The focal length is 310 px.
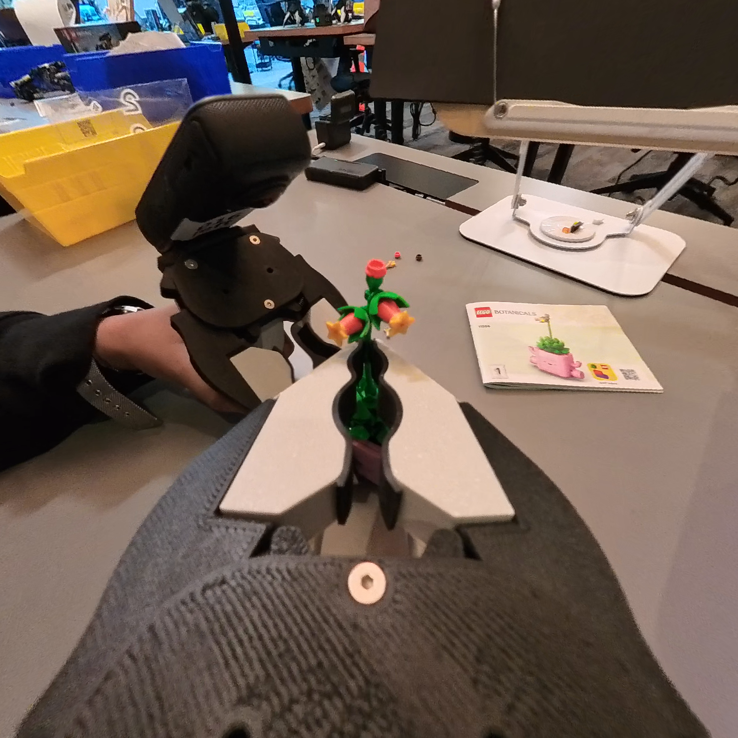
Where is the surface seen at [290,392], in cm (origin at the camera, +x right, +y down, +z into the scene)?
(-2.5, 0.7, 9.8)

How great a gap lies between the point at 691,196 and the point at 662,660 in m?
2.364

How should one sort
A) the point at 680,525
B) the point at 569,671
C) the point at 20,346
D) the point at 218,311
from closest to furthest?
the point at 569,671, the point at 218,311, the point at 680,525, the point at 20,346

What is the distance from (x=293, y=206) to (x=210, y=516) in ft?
1.737

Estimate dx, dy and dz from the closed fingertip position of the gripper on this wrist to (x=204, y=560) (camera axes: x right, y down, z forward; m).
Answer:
(-0.030, 0.049, -0.096)

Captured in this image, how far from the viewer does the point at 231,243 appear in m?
0.175

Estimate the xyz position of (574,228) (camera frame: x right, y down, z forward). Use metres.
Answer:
(0.250, -0.172, 0.377)

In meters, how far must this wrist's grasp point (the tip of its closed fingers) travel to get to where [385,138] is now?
2.637

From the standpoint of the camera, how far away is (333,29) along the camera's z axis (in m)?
1.820

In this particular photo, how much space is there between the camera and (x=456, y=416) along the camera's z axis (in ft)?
0.291

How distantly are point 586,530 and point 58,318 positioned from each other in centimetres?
30.4

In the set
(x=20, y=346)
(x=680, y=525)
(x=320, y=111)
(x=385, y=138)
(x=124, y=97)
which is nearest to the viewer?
(x=680, y=525)

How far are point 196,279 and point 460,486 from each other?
0.524ft

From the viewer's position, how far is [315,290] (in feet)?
0.652

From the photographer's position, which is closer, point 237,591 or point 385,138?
point 237,591

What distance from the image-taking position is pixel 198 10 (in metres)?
3.258

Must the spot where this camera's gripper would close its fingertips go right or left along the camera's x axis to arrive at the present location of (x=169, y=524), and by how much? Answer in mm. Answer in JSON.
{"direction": "left", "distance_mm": 40}

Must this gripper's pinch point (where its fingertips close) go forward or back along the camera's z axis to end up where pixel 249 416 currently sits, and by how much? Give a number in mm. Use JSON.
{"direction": "back", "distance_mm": 64}

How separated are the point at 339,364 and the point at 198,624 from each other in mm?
79

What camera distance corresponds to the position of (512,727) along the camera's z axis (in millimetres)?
37

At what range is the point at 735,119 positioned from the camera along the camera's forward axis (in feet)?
0.691

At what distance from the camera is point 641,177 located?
5.545 feet

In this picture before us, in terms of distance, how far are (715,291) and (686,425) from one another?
0.192m

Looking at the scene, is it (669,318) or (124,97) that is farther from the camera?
(124,97)

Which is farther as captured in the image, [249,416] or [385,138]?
[385,138]

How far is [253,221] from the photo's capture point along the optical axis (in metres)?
0.473

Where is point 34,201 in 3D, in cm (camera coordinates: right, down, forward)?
(-42.9, -21.5, 39.6)
